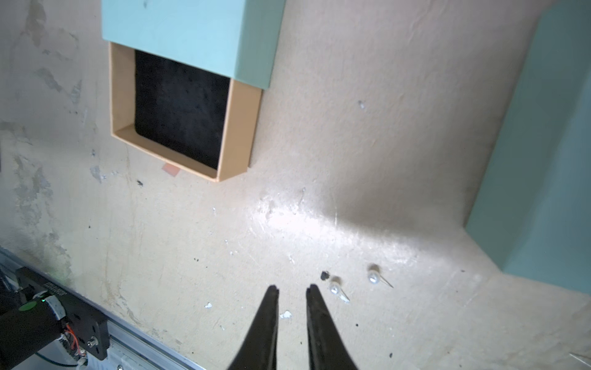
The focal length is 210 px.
As the crow flies, the jewelry box seen at column 191, row 28 to the table seen at column 351, row 160 is four inches.
Looking through the camera, pixel column 511, row 184 is about three inches away.
Of the two, the jewelry box seen at column 191, row 28 and pixel column 302, row 350, the one nearest the camera is the jewelry box seen at column 191, row 28.
Relative to the camera, the table seen at column 351, row 160 sits at a depth of five inches.
